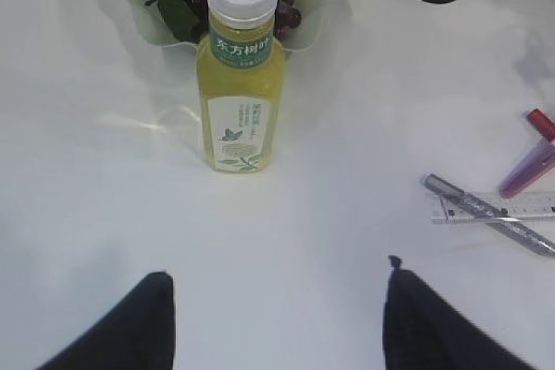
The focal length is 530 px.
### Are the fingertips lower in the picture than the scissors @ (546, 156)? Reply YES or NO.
YES

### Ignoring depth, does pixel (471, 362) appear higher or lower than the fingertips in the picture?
Lower

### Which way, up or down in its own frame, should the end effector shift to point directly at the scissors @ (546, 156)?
Down

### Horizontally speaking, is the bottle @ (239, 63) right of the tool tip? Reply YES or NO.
NO

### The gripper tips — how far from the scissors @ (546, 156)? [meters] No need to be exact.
Roughly 0.45 meters

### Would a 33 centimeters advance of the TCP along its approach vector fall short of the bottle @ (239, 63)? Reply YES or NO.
NO

